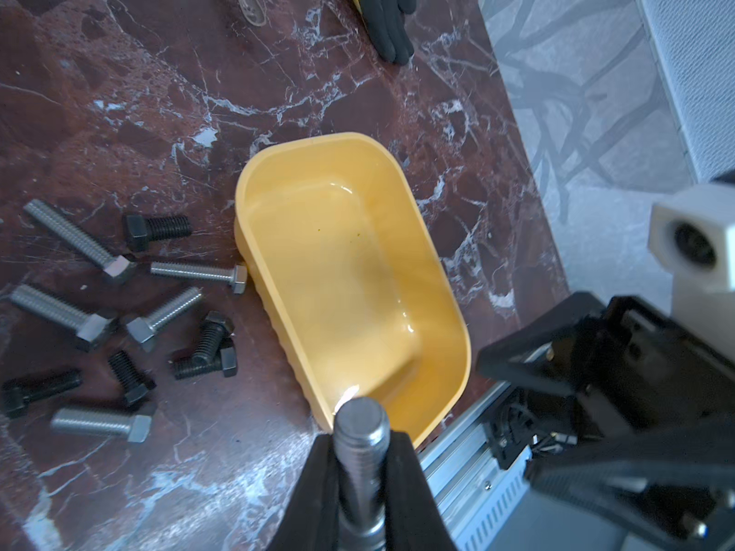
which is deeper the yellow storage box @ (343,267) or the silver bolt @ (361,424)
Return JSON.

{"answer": "yellow storage box"}

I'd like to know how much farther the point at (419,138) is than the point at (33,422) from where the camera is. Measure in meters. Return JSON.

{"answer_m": 0.246}

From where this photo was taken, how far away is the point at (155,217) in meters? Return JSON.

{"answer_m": 0.217}

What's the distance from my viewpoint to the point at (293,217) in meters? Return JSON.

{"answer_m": 0.291}

